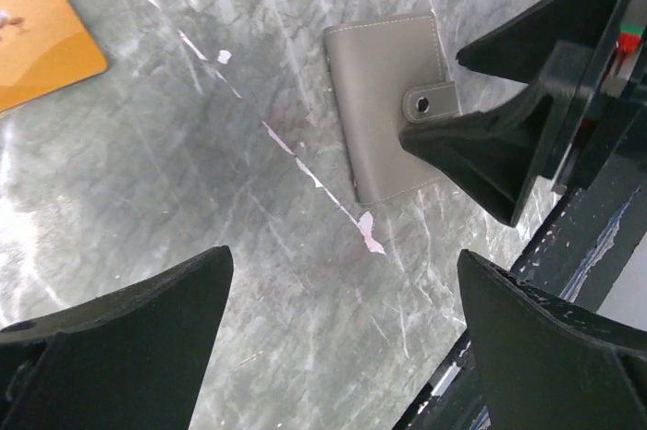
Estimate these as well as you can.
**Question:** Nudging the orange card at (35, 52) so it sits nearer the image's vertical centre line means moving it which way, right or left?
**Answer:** Right

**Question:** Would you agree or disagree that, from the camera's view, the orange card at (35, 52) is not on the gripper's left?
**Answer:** Disagree

